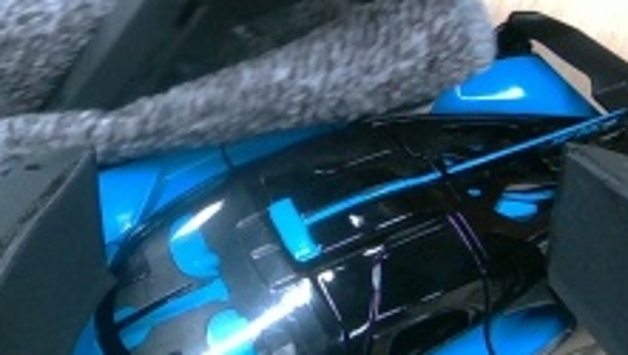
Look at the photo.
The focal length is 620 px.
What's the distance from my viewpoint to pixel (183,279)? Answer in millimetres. I'd say 101 mm.
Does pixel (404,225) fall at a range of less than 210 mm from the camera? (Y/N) Y
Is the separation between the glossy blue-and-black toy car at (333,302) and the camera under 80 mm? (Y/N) N
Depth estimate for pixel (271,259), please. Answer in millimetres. It's roughly 101 mm from the lens.
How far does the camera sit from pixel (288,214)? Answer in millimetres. It's roughly 105 mm from the lens.
